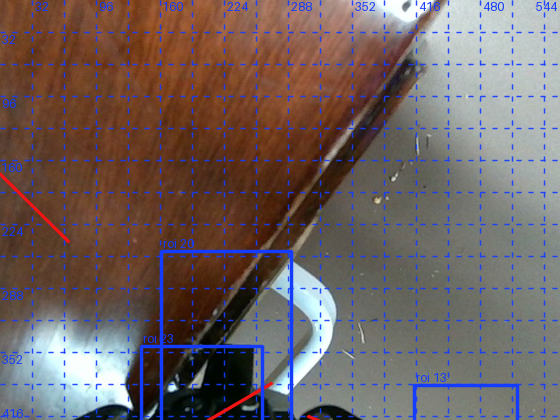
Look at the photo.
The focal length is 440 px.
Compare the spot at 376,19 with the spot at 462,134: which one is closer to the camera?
spot at 376,19
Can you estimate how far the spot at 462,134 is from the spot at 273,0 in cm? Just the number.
22.4
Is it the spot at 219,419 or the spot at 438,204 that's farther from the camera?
spot at 438,204
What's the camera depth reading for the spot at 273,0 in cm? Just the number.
7.5
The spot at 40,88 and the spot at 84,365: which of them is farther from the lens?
spot at 84,365
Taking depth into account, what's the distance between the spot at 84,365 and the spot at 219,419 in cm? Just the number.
3.9
